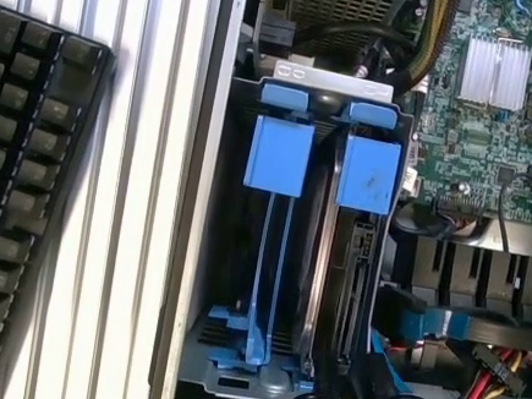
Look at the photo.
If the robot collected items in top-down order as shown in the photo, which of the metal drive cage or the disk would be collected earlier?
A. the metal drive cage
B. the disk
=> B. the disk
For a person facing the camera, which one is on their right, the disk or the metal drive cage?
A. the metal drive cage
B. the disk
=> A. the metal drive cage
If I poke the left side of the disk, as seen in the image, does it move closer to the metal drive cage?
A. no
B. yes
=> A. no
